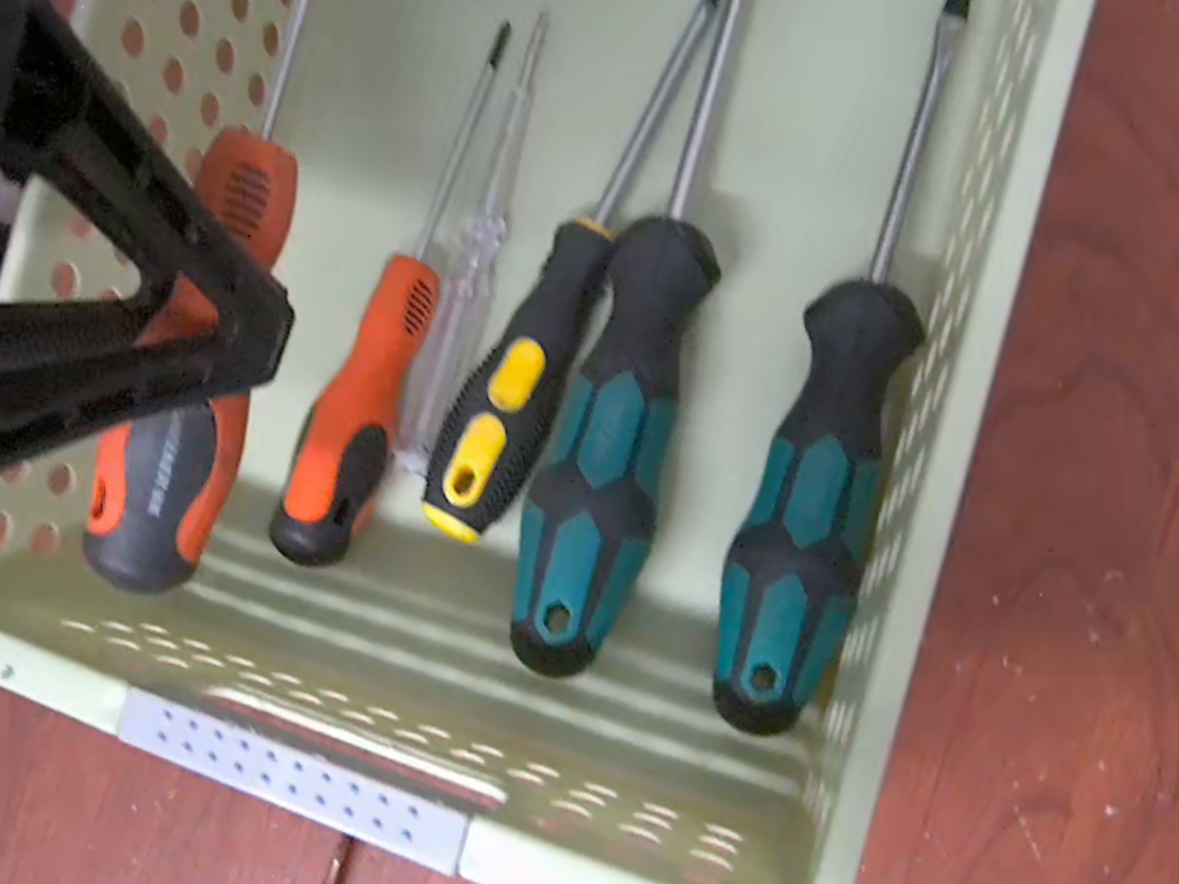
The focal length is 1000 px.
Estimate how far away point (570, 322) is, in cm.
26.5
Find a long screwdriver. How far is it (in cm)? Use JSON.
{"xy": [596, 485], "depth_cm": 23.8}
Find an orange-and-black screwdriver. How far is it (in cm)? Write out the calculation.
Location: (349, 423)
Edge pixels: (301, 564), (501, 23)
Apparent span = √((501 - 301)² + (564 - 23)²) = 577 px
Actual span ≈ 16.0 cm
Distance from the camera = focal length × actual span / apparent span = 1000 × 16.0 / 577 = 27.7 cm
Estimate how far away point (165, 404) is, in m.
0.169
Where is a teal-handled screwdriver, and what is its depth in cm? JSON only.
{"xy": [794, 559], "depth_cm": 22.2}
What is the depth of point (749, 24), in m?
0.271
